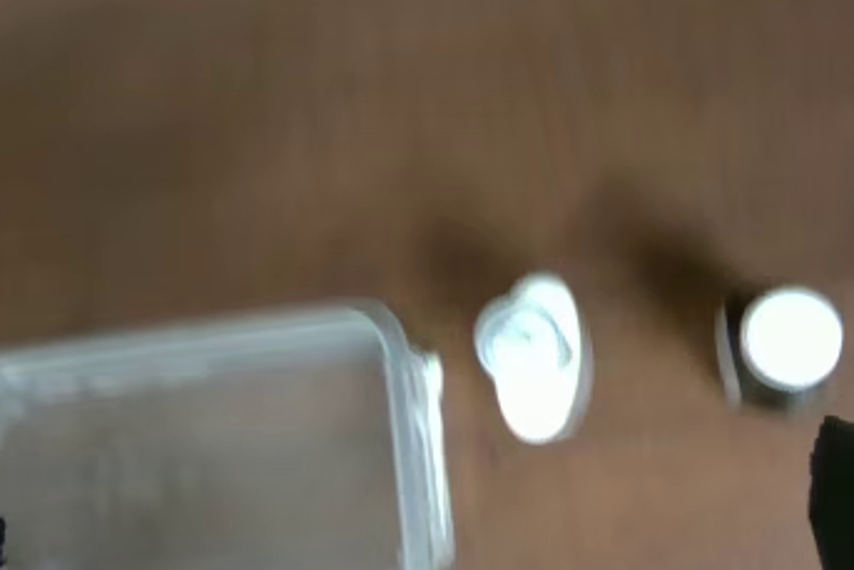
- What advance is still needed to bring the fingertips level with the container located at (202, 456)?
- Looks like 27.5cm.
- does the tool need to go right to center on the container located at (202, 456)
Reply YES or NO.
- NO.
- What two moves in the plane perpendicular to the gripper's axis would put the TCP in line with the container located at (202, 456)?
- Shift 8.9cm to the left and 25.6cm down.
